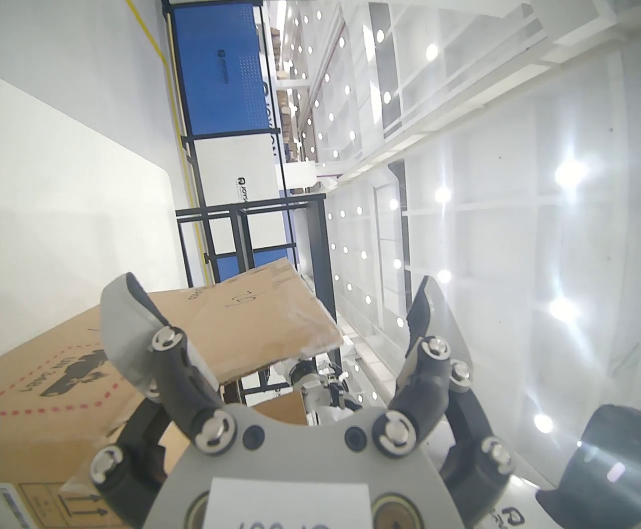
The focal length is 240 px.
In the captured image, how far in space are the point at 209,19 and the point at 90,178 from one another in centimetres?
365.6

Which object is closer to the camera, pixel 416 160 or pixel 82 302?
pixel 82 302

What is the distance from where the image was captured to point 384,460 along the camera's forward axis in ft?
0.173

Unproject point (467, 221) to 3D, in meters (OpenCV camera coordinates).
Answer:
(3.148, -0.931, 4.580)

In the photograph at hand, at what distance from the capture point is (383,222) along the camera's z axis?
595.7 centimetres

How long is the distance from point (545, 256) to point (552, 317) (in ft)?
2.946

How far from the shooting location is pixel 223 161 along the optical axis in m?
2.846

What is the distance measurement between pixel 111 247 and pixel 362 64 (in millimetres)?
6034

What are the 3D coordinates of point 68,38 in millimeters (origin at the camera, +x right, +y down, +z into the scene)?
(-1245, -1207, 1060)

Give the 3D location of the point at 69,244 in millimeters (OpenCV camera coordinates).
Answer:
(-299, -31, 287)

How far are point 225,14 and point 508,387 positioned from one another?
6754 mm

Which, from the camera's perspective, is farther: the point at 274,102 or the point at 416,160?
the point at 416,160

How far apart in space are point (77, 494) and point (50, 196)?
313 millimetres

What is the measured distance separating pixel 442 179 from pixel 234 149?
419.1 centimetres

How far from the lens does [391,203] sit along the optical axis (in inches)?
226.64

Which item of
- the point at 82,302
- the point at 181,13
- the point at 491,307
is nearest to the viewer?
the point at 82,302

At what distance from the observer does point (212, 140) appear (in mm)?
2795

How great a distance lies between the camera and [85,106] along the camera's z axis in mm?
1209

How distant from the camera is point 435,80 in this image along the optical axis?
4.044 meters

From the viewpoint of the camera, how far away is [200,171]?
2.839 m

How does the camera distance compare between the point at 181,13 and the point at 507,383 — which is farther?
the point at 507,383

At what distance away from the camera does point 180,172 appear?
2623 mm

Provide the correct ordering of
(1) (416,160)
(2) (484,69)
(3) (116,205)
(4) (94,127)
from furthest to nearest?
(1) (416,160) > (2) (484,69) > (4) (94,127) > (3) (116,205)
